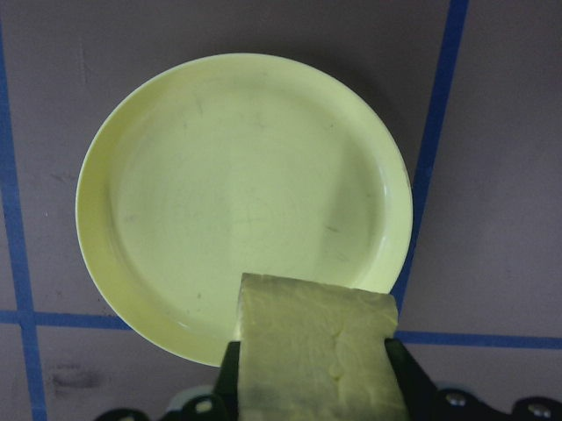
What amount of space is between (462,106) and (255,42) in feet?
0.395

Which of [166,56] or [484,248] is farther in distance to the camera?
[484,248]

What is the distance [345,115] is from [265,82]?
0.150ft

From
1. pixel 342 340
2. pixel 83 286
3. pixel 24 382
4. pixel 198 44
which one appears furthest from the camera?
pixel 24 382

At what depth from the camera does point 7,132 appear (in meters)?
0.220

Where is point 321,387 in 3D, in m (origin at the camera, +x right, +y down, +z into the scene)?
(0.011, 0.054, 0.123)

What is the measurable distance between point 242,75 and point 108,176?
9.2cm

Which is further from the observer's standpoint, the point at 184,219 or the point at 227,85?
the point at 184,219

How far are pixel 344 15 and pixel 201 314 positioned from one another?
19.4cm

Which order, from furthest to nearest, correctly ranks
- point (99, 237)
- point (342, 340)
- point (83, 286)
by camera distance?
point (83, 286) > point (99, 237) > point (342, 340)

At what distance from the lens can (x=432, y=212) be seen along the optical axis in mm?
251

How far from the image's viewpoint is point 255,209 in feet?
0.789

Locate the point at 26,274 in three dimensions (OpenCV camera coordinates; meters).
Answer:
(-0.158, 0.039, 0.248)

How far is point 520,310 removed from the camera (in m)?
0.280

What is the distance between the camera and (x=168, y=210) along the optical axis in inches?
9.34

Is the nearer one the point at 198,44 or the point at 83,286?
the point at 198,44

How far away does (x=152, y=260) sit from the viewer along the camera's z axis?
247mm

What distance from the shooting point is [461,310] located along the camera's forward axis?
0.907 ft

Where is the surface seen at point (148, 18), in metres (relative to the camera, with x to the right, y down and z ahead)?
(-0.069, -0.097, 0.205)

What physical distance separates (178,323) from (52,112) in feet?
0.467

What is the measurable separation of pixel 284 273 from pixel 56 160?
0.481ft

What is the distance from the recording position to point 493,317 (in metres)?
0.280

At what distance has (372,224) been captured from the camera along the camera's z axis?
24.4cm
